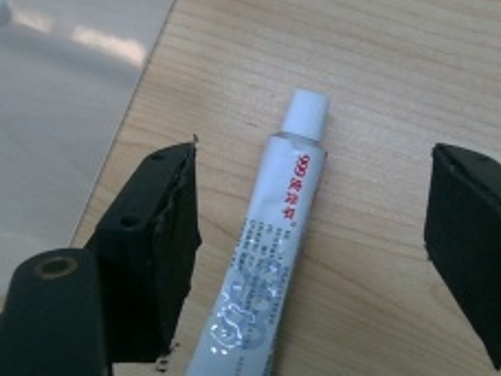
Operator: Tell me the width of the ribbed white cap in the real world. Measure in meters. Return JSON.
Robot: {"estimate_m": 0.013}
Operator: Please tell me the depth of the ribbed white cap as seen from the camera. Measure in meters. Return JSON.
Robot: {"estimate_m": 0.166}
